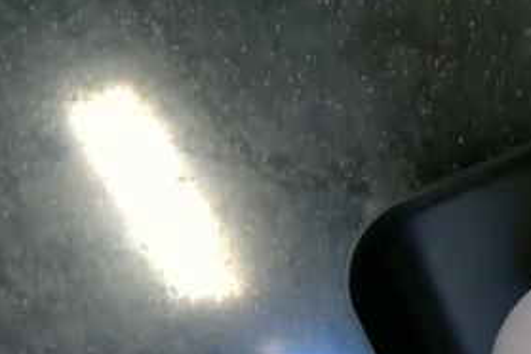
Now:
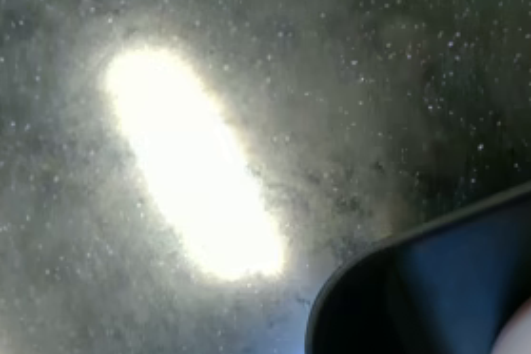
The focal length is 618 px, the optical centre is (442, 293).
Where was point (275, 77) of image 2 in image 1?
[303, 89]
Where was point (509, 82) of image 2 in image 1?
[480, 92]
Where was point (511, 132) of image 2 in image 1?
[483, 129]
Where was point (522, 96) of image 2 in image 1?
[491, 102]
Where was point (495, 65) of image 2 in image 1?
[470, 79]
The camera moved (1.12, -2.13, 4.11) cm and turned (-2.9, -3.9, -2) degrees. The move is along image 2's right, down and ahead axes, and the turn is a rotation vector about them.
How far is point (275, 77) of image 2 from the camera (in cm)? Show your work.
In image 1: (303, 89)
Lens distortion: small
Corrected for the turn = (303, 89) rotated by (2.9, 3.9, 2) degrees = (352, 52)
Parallax in x = 352 - 275 = 77 px
Pixels from centre = 352 - 442 = -90 px
Depth = (focal length * move right - pixels from centre * move ahead) / parallax = (618 * 1.12 - (-90) * 4.11) / 77 = (692.16 - (-369.9)) / 77 = 1062.06 / 77 = 13.8 cm
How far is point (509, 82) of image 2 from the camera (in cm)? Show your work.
In image 1: (480, 92)
Lens distortion: small
Corrected for the turn = (480, 92) rotated by (2.9, 3.9, 2) degrees = (531, 57)
Parallax in y = 57 - 82 = -25 px
Pixels from centre = 57 - 293 = -236 px
Depth = (focal length * move down - pixels from centre * move ahead) / parallax = (618 * (-2.13) - (-236) * 4.11) / (-25) = (-1316.34 - (-969.96)) / (-25) = -346.38 / (-25) = 13.9 cm
